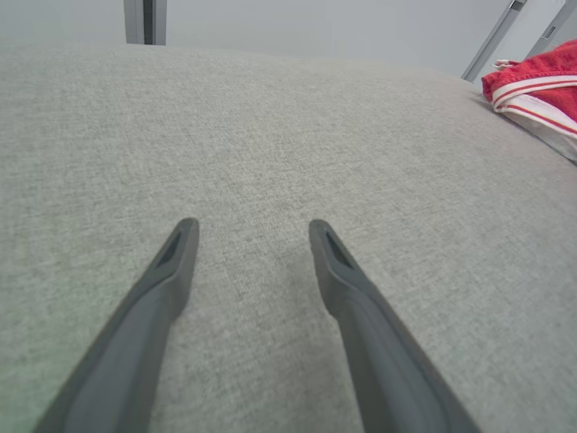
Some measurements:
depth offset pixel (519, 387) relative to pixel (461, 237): -4.3 centimeters
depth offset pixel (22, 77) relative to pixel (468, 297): 2.4 centimeters
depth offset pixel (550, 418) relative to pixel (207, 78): -9.4 centimeters
